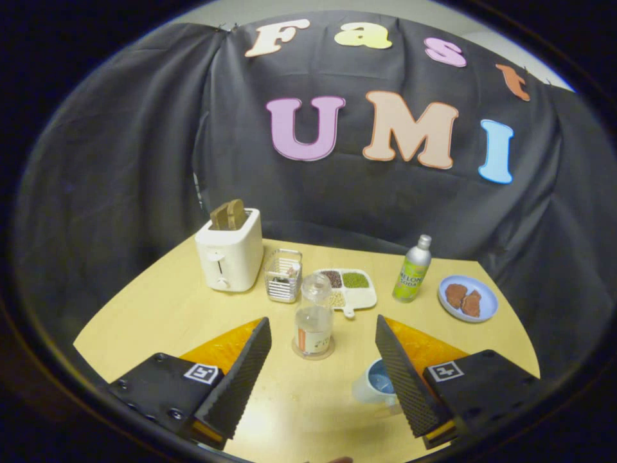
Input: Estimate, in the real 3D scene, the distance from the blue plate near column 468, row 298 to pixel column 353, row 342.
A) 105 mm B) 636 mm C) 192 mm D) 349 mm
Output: D
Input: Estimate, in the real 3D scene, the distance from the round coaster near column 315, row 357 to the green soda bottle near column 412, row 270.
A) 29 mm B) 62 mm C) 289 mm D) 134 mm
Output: C
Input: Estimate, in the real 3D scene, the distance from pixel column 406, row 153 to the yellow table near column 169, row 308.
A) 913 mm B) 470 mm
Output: A
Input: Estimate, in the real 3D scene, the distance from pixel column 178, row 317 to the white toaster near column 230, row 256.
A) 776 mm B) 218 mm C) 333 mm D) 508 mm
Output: B
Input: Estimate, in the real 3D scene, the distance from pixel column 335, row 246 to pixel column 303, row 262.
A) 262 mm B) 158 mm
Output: A
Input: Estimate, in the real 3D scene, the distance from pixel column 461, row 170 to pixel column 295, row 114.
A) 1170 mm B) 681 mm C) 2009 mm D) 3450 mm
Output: B
